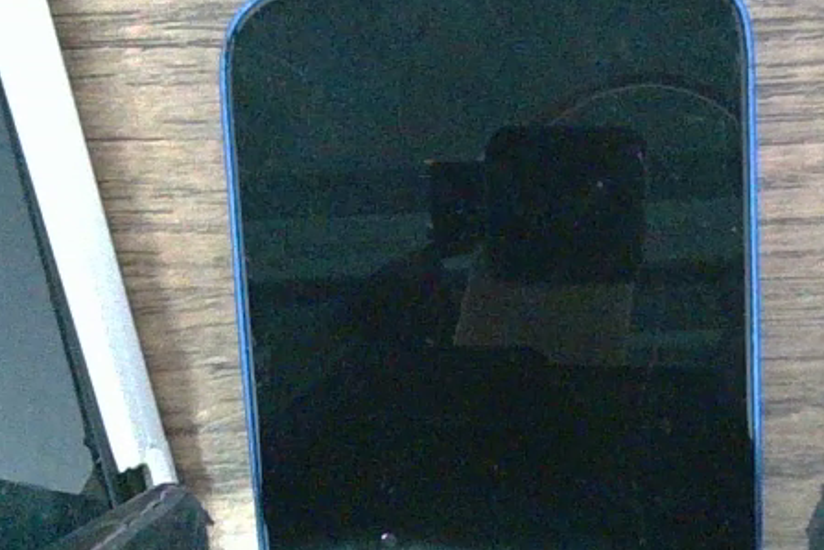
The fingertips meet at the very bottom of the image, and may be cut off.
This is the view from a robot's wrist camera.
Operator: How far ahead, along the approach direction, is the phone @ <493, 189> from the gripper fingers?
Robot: 22 mm
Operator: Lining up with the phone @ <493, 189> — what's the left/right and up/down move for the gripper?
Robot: left 2 mm, up 40 mm
